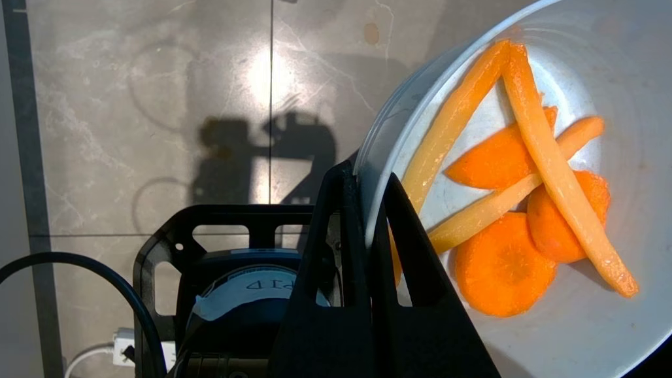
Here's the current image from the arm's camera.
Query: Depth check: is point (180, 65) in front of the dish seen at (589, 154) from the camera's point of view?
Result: no
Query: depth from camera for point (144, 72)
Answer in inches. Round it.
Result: 27 inches
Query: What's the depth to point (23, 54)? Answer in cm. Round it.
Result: 65 centimeters
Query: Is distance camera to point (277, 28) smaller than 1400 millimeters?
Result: yes
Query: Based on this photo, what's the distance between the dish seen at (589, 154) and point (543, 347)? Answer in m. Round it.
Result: 0.10 meters
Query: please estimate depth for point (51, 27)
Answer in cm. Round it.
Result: 65 centimeters
